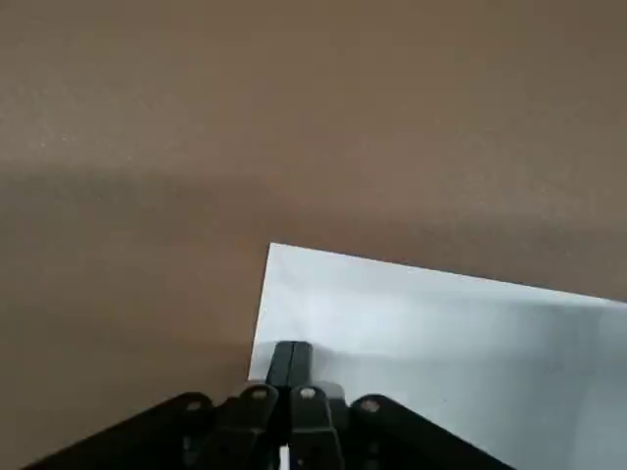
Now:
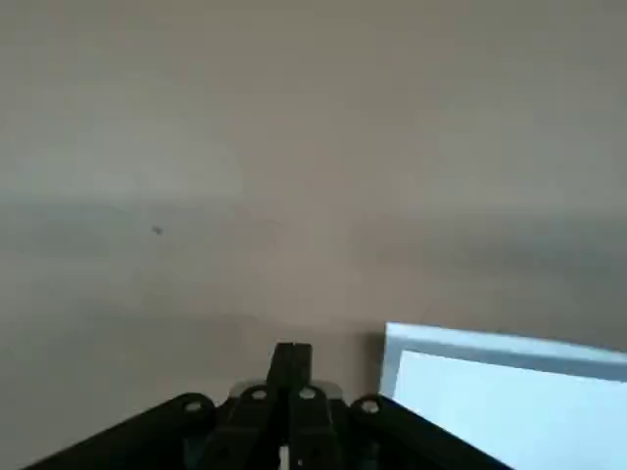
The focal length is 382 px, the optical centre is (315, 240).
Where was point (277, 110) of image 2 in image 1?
out of view
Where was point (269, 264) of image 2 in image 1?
[99, 138]
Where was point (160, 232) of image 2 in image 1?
out of view
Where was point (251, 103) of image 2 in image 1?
out of view
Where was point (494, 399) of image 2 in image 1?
[403, 346]
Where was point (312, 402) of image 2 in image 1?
on the gripper
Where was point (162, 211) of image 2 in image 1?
out of view
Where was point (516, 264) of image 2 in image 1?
[444, 164]
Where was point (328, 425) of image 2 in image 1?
on the gripper
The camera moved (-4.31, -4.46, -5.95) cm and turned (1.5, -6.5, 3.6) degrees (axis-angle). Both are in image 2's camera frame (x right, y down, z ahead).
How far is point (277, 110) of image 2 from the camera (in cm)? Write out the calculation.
Same point in image 1: out of view, so can't triangulate
Depth by eye ≈ 20.9 cm
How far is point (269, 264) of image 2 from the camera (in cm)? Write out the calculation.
Same point in image 1: (99, 138)
Lens distortion: small
With the camera's turn undone = (99, 138) rotated by (-1.5, 6.5, -3.6) degrees = (149, 166)
Disparity in x = 149 - 269 = -120 px
Pixels from centre = 149 - 315 = -166 px
Depth = (focal length · move right - pixels from centre · move ahead) / disparity = (382 · (-4.31) - (-166) · (-5.95)) / (-120) = (-1646.42 - 987.7) / (-120) = -2634.12 / (-120) = 22.0 cm
